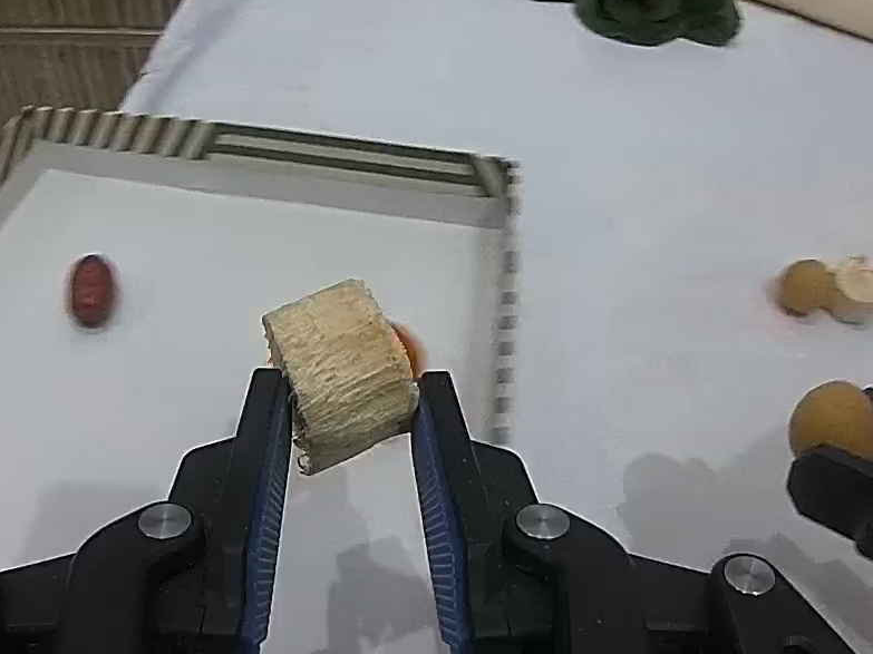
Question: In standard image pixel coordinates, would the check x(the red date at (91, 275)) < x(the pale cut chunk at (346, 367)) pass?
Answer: yes

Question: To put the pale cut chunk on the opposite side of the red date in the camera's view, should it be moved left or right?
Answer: left

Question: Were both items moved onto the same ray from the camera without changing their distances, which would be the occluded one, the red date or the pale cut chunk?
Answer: the red date

